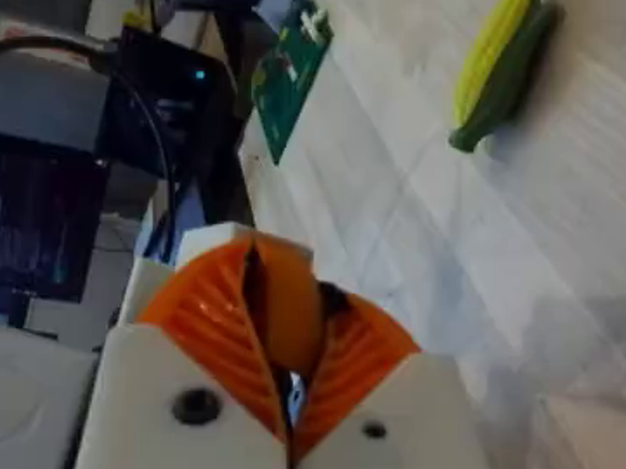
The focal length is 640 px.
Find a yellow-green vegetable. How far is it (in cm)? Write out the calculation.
Position in the image: (500, 52)
Opposite edges: (466, 53), (531, 80)
Span in pixels = √((531 - 466)² + (80 - 53)²) = 70 px
Real span ≈ 3.7 cm
Distance = focal length · real span / span in pixels = 640 · 3.7 / 70 = 33.8 cm
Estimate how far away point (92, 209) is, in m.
1.935
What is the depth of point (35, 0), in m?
4.092
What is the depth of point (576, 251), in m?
0.287
